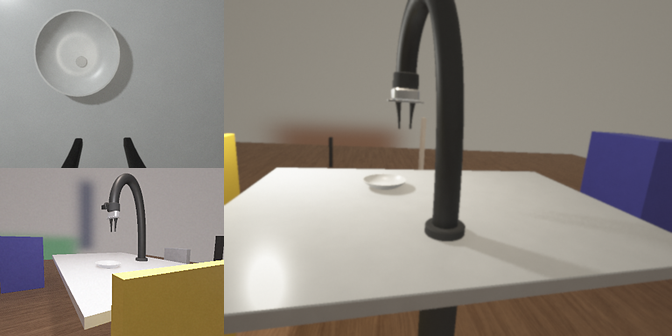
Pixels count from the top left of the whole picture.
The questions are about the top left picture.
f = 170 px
how far between the bowl at 73,43 and the coin at 81,61
Use a full sentence.
Answer:
The bowl at 73,43 and the coin at 81,61 are 1.3 in apart.
please estimate depth for the coin at 81,61
Use a full sentence.
Answer:
The coin at 81,61 has a depth from the camera of 11.9 in.
please estimate depth for the bowl at 73,43
Use a full sentence.
Answer:
The scene depth at the bowl at 73,43 is 11.7 in.
From where this photo was taken, how far away is pixel 180,45? Use a full sentence.
Answer:
From the viewpoint of this photo, pixel 180,45 is 12.4 in away.
Where along the depth axis is pixel 78,115, counting from the camera? Use a full sentence.
Answer:
Pixel 78,115 sits 12.7 in from the camera.
Depth estimate for pixel 205,65, please. Use a full sentence.
Answer:
The estimated depth of pixel 205,65 from the camera is 12.8 in.
